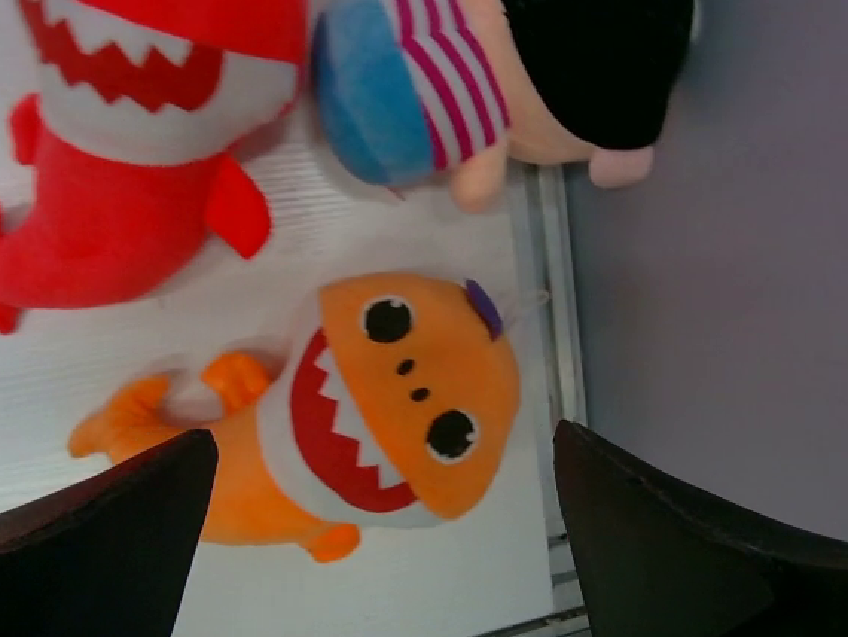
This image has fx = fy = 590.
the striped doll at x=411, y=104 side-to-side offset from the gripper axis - Right by 1 cm
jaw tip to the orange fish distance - 9 cm
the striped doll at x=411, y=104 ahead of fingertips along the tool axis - 15 cm
